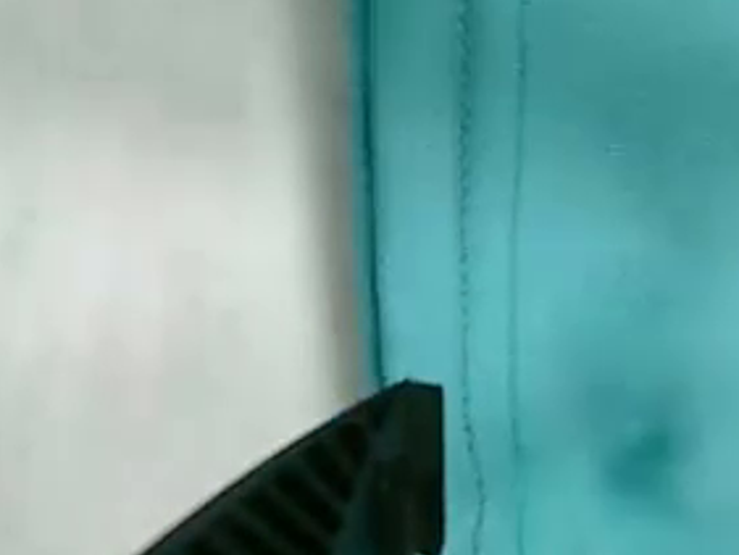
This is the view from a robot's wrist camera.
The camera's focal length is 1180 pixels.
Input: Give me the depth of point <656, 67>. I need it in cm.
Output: 14.2 centimeters
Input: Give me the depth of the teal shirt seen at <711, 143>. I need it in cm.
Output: 14.5 centimeters
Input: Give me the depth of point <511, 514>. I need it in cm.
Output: 16.6 centimeters
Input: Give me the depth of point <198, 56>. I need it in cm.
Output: 14.5 centimeters
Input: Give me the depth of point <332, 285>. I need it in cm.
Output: 15.5 centimeters
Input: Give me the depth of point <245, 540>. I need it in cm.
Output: 10.5 centimeters
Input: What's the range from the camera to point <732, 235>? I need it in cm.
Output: 14.9 centimeters
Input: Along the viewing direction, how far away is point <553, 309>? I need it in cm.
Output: 15.4 centimeters
